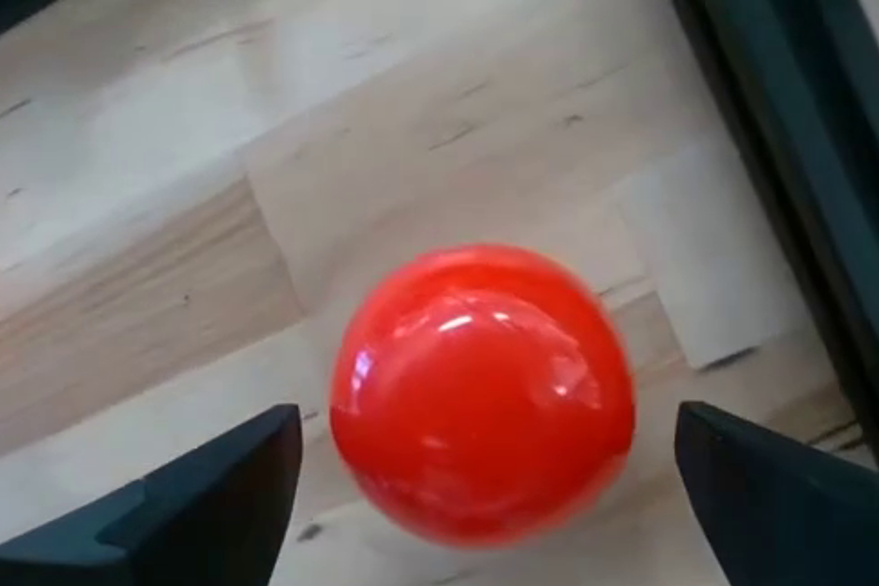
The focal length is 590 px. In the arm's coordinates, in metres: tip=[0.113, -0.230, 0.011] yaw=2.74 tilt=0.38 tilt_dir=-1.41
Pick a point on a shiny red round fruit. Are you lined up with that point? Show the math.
Shiny red round fruit: pixel (482, 393)
Spot straight below the gripper: (493, 430)
Gap right in the picture ≈ 0.000 m
Gap up in the picture ≈ 0.009 m
Picture right, in the arm's axes = (cos(yaw), sin(yaw)) = (cos(2.74), sin(2.74)) = (-0.920, 0.391)
Picture up, in the arm's axes = (-sin(yaw), cos(yaw)) = (-0.391, -0.920)
Move = gap right · picture right + gap up · picture up = 0.000 · (-0.920, 0.391) + 0.009 · (-0.391, -0.920) = (-0.004, -0.008) m
Target = tip + move = (0.113, -0.230) + (-0.004, -0.008) = (0.109, -0.238) m
Length of the move = √((-0.004)² + (-0.008)²) = 0.009 m
Lined up (within 0.02 m)? 0.009 < 0.02, so yes
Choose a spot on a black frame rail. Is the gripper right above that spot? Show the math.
Black frame rail: pixel (829, 199)
Spot straight below the gripper: (493, 430)
Gap right in the picture ≈ 0.059 m
Gap up in the picture ≈ 0.042 m
Picture right, in the arm's axes = (cos(yaw), sin(yaw)) = (cos(2.74), sin(2.74)) = (-0.920, 0.391)
Picture up, in the arm's axes = (-sin(yaw), cos(yaw)) = (-0.391, -0.920)
Move = gap right · picture right + gap up · picture up = 0.059 · (-0.920, 0.391) + 0.042 · (-0.391, -0.920) = (-0.071, -0.016) m
Target = tip + move = (0.113, -0.230) + (-0.071, -0.016) = (0.042, -0.246) m
Length of the move = √((-0.071)² + (-0.016)²) = 0.073 m
Lined up (within 0.02 m)? 0.073 ≥ 0.02, so no
